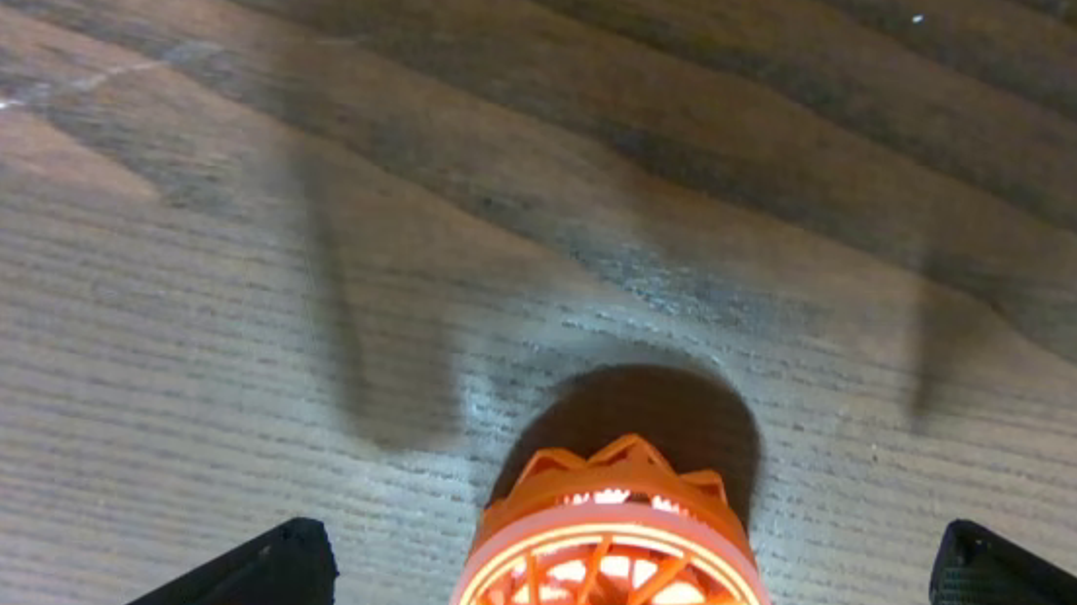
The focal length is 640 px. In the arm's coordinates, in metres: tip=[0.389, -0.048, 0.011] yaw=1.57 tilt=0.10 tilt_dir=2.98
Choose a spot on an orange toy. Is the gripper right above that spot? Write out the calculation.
Orange toy: at (615, 576)
Going straight down, the gripper lands at: (615, 555)
Gap right in the image ≈ 0.000 m
Gap up in the image ≈ -0.002 m
Image right, in the arm's axes = (cos(yaw), sin(yaw)) = (cos(1.57), sin(1.57)) = (0.001, 1.000)
Image up, in the arm's axes = (-sin(yaw), cos(yaw)) = (-1.000, 0.001)
Move = gap right · image right + gap up · image up = 0.000 · (0.001, 1.000) + (-0.002) · (-1.000, 0.001) = (0.002, 0.000) m
Target = tip + move = (0.389, -0.048) + (0.002, 0.000) = (0.391, -0.048) m
Distance to move = √(0.002² + 0.000²) = 0.002 m
Lined up (within 0.02 m)? 0.002 < 0.02, so yes
